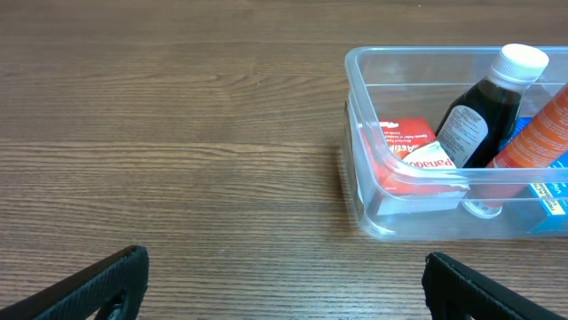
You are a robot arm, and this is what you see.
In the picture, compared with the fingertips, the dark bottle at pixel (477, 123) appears higher.
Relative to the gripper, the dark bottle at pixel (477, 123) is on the right.
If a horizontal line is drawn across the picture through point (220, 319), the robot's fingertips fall above it.
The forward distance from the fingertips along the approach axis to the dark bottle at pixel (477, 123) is 5.9 inches.
